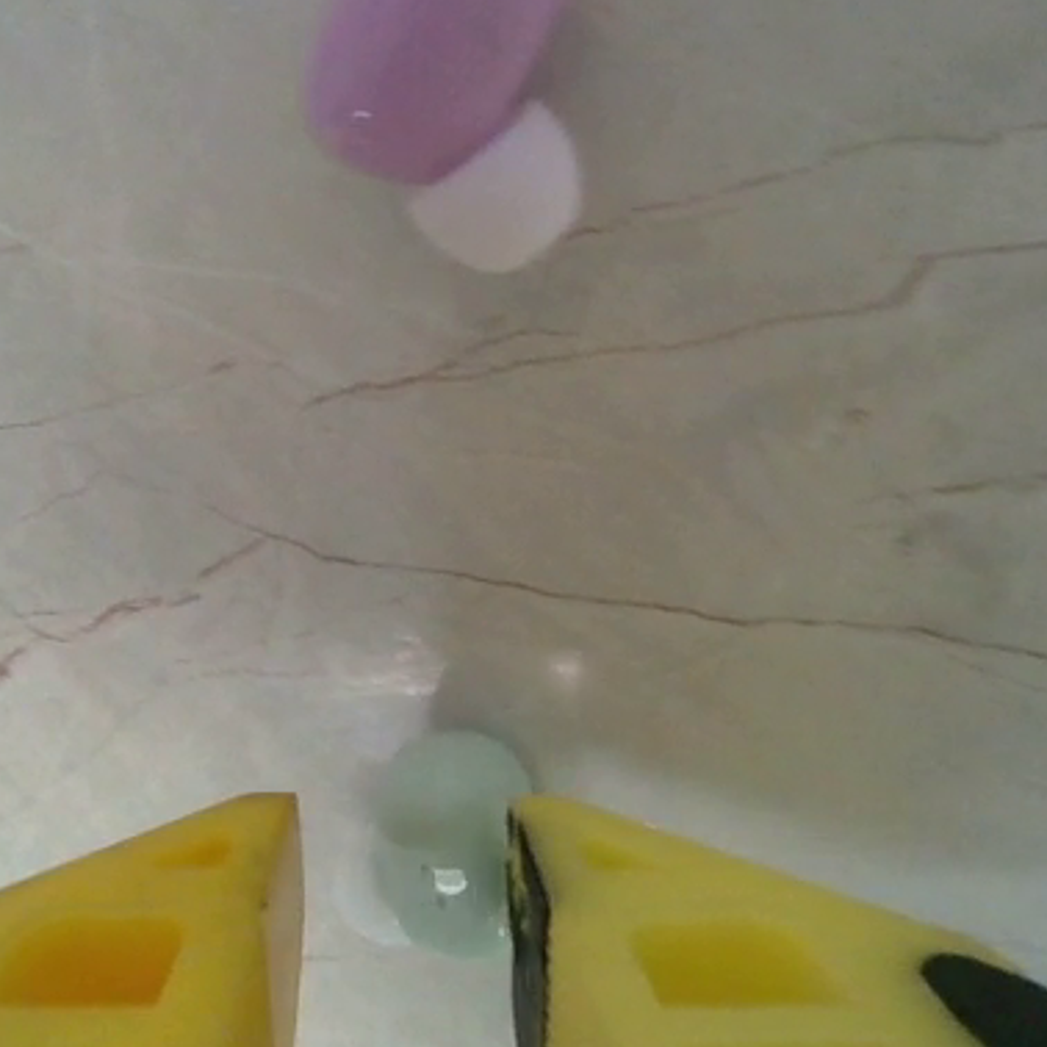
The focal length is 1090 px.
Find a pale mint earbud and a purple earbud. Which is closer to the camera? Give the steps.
Pale mint earbud: at (450, 840), depth ≈ 10.4 cm
Purple earbud: at (439, 26), depth ≈ 6.9 cm
Depths: 6.9 < 10.4
Answer: purple earbud
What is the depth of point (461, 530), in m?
0.097
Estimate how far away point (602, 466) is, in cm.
9.0
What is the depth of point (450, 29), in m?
0.069
